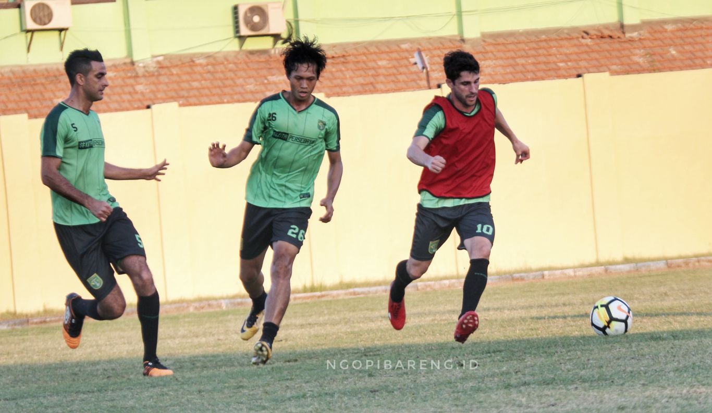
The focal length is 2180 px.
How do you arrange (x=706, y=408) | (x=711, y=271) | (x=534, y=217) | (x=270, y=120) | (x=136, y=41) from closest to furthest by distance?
(x=706, y=408) < (x=270, y=120) < (x=711, y=271) < (x=534, y=217) < (x=136, y=41)

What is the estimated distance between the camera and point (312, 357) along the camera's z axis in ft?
52.9

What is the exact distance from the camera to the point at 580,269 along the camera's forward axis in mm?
33219

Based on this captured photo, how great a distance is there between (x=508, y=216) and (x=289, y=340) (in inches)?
614

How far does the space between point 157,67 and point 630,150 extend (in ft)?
33.5

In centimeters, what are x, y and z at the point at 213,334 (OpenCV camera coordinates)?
(-142, 128, 2186)

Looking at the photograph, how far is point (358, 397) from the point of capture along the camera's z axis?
11977 millimetres

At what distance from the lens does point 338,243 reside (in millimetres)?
33687

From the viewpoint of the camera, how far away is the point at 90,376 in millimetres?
15602

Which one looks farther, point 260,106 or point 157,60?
point 157,60

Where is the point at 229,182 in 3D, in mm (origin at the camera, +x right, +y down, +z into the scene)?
(-1931, -365, 33219)

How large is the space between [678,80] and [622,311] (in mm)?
20013

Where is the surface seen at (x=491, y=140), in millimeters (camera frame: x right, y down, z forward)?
(1044, -509, 16781)

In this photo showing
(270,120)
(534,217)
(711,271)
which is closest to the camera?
(270,120)

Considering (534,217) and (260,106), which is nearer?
(260,106)

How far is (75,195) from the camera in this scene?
1466 centimetres

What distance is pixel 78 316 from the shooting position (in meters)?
16.8

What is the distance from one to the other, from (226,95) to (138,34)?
2.71 meters

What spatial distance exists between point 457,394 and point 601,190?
23.9 metres

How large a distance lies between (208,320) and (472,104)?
35.8 feet

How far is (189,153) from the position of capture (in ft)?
108

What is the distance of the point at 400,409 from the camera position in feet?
36.3

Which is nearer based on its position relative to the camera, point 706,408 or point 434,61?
point 706,408
